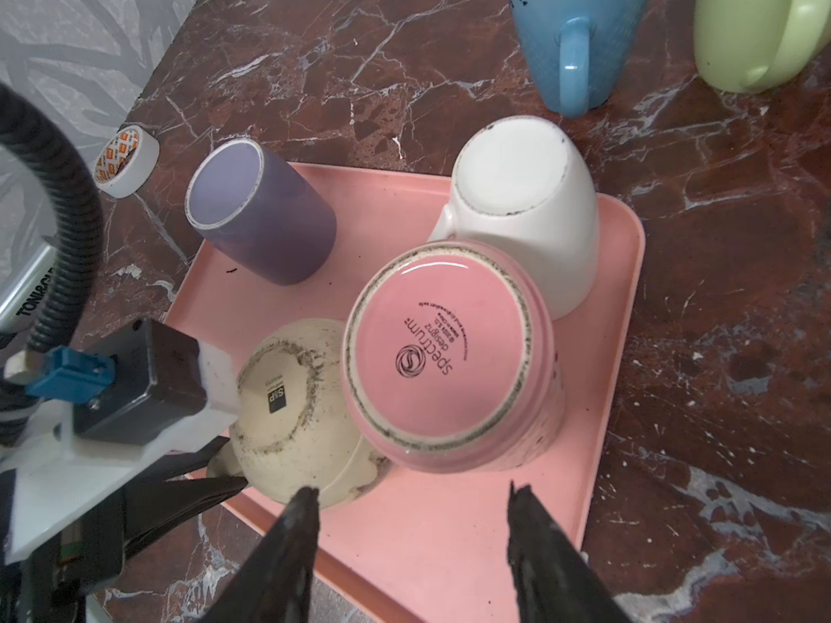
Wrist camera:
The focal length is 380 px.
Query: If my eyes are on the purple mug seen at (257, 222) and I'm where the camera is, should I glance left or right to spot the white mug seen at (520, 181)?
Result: right
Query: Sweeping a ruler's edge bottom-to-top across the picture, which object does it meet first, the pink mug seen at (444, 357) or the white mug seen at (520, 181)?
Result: the pink mug
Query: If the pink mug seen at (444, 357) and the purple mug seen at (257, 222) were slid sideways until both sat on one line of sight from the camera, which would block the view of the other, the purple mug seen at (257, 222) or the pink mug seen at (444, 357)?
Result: the pink mug
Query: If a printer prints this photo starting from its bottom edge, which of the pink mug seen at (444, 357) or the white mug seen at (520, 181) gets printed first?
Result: the pink mug
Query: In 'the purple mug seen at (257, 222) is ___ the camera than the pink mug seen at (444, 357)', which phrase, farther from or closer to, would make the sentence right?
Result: farther from
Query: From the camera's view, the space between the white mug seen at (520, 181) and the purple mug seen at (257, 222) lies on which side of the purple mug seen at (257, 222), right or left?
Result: right
